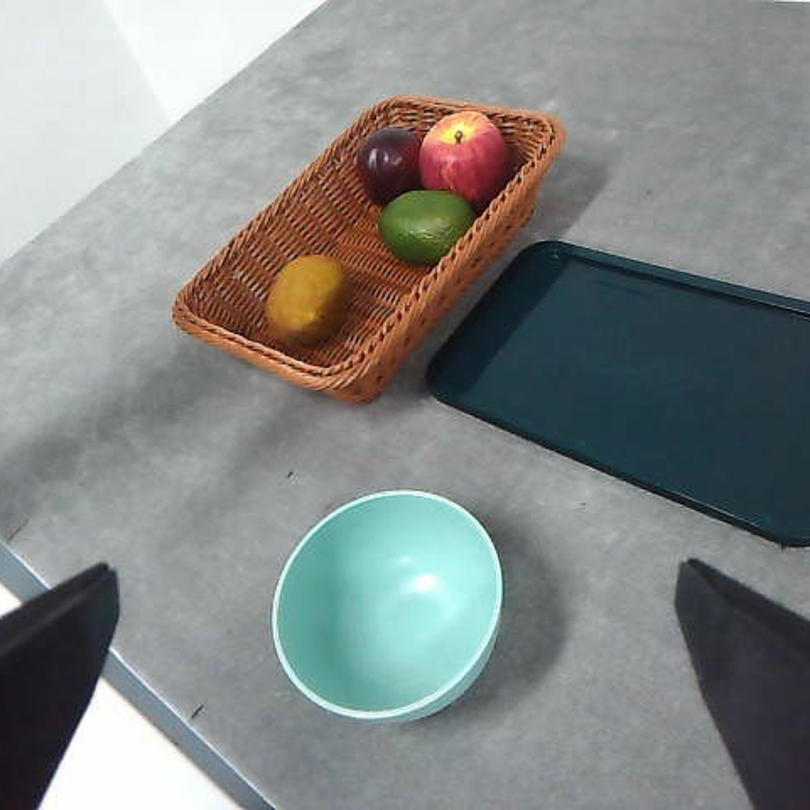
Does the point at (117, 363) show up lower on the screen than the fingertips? no
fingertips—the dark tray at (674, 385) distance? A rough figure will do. about 39 centimetres
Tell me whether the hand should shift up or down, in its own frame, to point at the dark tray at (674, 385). down
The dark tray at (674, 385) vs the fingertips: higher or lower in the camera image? higher
